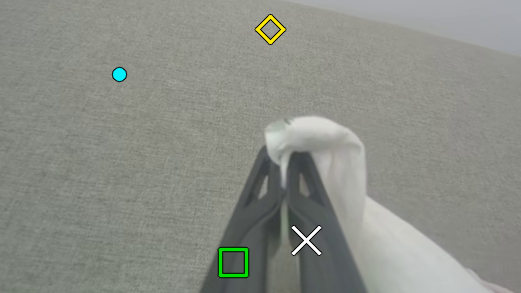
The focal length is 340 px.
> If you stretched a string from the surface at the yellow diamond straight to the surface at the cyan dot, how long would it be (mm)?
142
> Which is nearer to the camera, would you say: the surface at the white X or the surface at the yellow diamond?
surface at the white X
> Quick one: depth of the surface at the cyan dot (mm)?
239
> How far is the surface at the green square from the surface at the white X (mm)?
17
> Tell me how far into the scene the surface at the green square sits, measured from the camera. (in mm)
67
